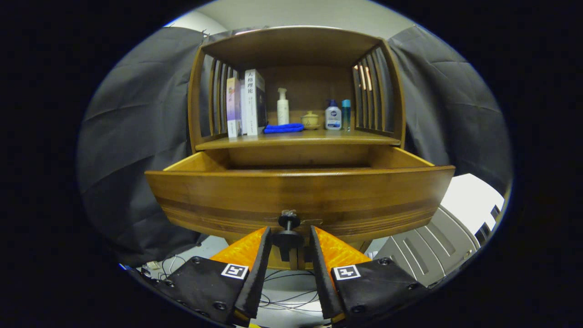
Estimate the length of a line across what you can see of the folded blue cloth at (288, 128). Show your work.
Real span ≈ 13.2 cm
Edge pixels: (263, 130), (303, 127)
Span in pixels = √((303 − 263)² + (130 − 127)²) = 40 px
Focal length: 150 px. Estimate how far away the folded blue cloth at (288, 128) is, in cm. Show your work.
Distance from the camera = focal length × real span / span in pixels = 150 × 13.2 / 40 = 49.5 cm
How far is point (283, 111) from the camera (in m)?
0.503
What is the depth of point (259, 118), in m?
0.461
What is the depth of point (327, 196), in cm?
15.2
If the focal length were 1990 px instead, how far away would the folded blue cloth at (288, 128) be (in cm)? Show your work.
Distance from the camera = focal length × real span / span in pixels = 1990 × 13.2 / 40 = 656.7 cm
